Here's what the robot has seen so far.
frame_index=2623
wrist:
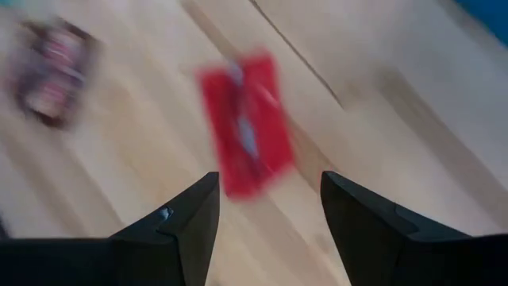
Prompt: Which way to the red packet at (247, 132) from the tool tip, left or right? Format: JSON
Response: {"result": "left"}

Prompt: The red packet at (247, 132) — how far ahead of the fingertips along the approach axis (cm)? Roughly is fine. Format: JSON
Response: {"result_cm": 10}

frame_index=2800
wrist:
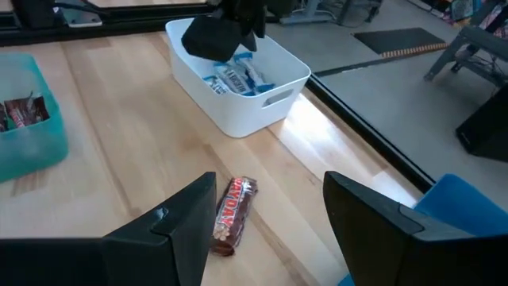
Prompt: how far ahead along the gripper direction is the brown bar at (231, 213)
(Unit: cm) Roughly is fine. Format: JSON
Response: {"result_cm": 12}

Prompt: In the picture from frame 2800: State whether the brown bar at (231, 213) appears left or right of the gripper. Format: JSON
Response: {"result": "left"}

